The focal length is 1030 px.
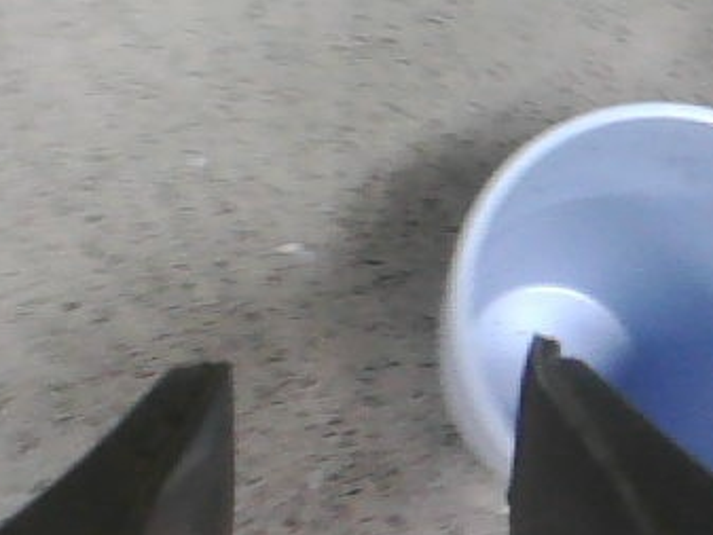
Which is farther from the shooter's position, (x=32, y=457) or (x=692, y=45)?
(x=692, y=45)

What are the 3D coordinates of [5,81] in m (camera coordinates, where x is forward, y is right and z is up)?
(0.293, -0.099, 0.053)

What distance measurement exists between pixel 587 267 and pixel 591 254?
1.0 centimetres

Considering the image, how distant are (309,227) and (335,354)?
3.6 centimetres

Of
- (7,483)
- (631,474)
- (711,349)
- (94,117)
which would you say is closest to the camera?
(631,474)

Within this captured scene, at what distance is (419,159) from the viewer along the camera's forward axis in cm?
29.4

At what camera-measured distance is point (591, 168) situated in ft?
0.676

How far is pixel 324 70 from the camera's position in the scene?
0.978 feet

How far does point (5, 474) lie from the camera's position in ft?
0.894

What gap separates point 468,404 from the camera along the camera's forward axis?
18.3 centimetres

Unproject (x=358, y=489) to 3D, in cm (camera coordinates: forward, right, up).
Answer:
(27.5, 0.1, -5.7)

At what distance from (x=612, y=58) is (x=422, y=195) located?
0.071 m

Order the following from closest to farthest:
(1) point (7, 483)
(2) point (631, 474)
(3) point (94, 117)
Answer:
(2) point (631, 474) → (1) point (7, 483) → (3) point (94, 117)

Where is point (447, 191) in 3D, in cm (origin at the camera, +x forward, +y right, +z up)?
(29.2, 2.6, 2.2)

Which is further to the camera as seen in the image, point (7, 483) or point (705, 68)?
point (705, 68)

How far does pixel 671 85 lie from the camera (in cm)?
30.1

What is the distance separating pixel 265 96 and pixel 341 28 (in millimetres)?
31

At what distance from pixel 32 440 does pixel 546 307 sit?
14.0cm

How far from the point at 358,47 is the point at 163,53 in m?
0.056

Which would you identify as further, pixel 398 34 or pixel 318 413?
pixel 398 34

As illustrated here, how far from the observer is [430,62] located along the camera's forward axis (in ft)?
0.984

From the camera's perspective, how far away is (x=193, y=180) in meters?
0.290

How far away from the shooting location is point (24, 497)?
27.1 centimetres
